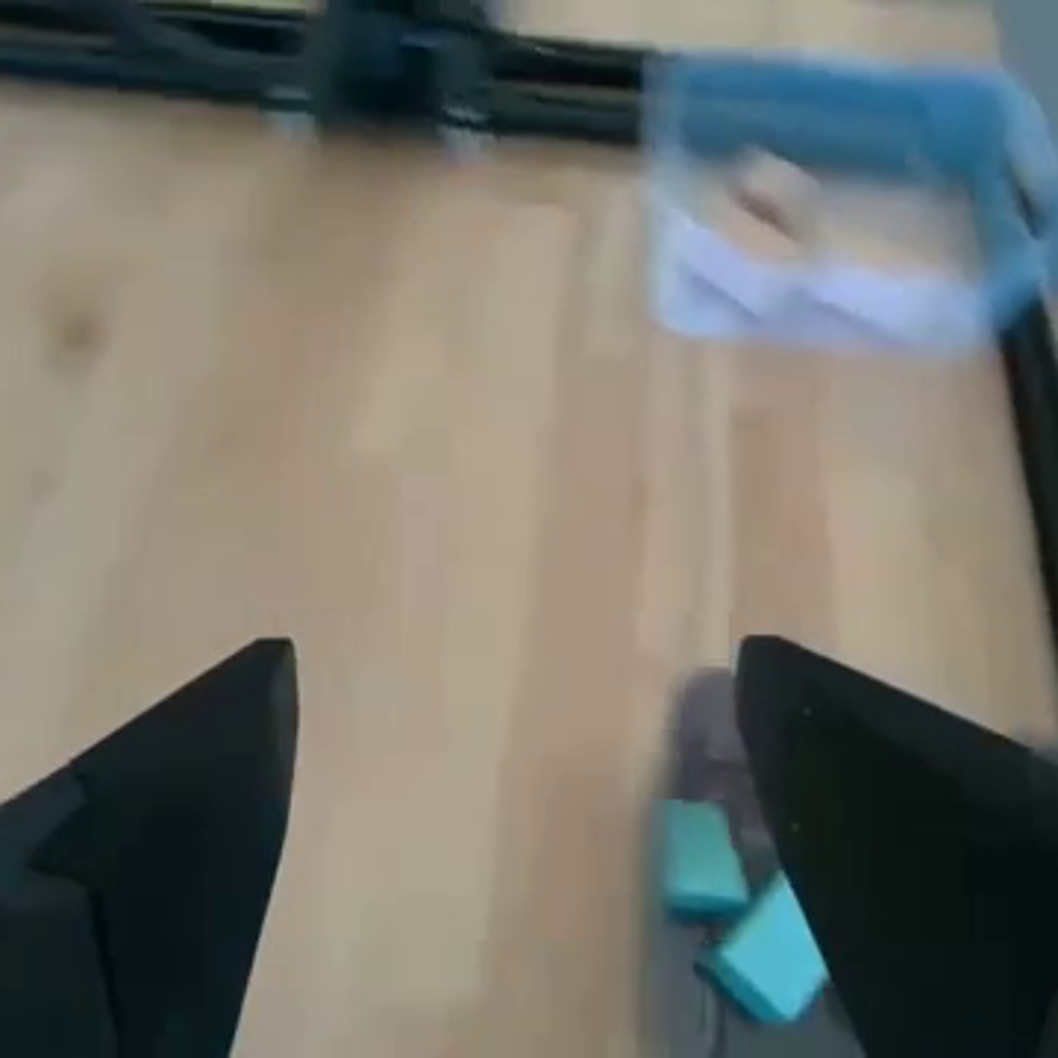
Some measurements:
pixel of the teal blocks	(x=736, y=897)
